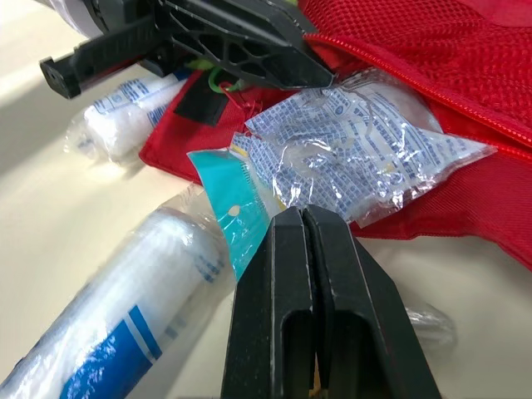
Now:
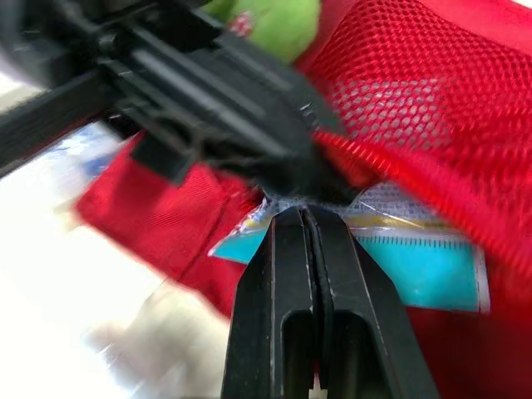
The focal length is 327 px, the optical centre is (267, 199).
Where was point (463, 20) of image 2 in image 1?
out of view
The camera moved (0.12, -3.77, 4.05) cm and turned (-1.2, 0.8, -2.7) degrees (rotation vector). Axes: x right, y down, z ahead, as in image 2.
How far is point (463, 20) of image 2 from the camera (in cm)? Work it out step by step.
Match in image 1: out of view, so can't triangulate
Estimated depth ≈ 12.9 cm
